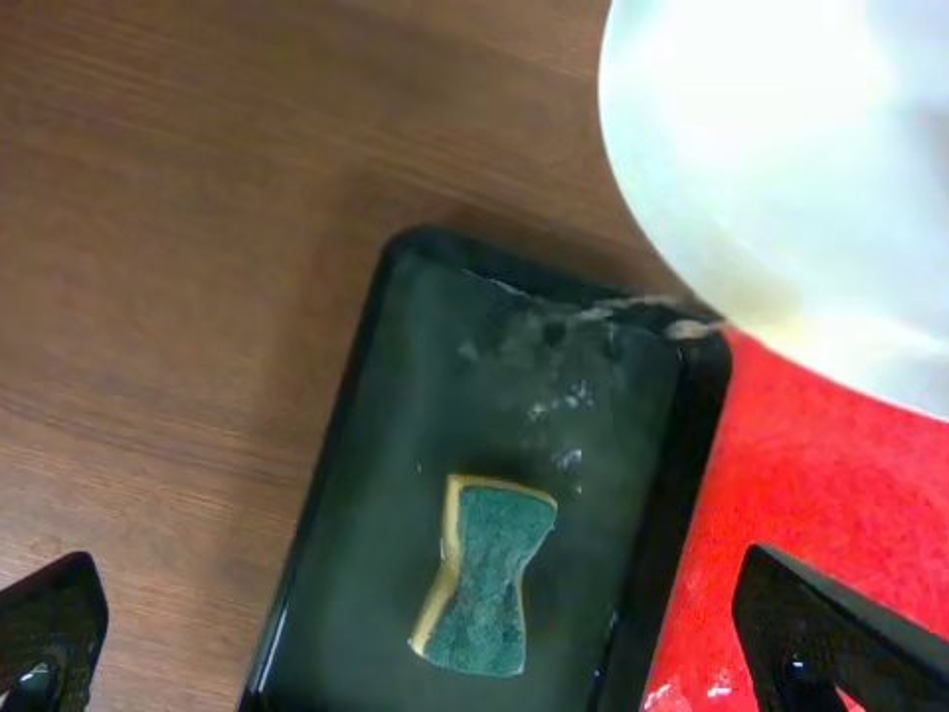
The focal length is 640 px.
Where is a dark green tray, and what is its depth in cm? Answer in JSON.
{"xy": [384, 436], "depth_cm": 34.0}
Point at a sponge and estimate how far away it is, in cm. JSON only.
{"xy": [483, 574], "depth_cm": 31.5}
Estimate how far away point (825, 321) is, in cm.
19.3
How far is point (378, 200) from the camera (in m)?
0.353
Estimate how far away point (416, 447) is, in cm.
34.2
